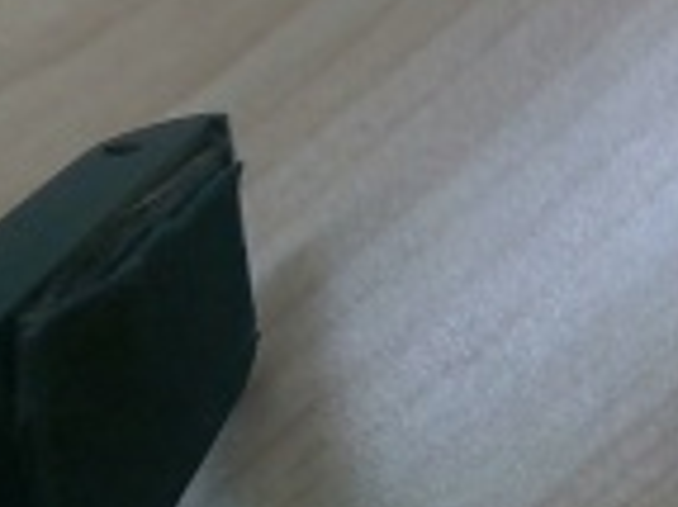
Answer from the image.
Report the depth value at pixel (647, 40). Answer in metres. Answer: 0.118 metres
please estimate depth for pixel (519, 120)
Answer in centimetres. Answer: 11.8 centimetres
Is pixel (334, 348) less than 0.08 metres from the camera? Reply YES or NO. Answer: NO
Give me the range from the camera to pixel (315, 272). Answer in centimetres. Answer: 11.7 centimetres
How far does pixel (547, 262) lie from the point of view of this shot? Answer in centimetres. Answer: 11.2 centimetres
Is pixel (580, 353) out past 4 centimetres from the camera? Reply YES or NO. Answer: YES
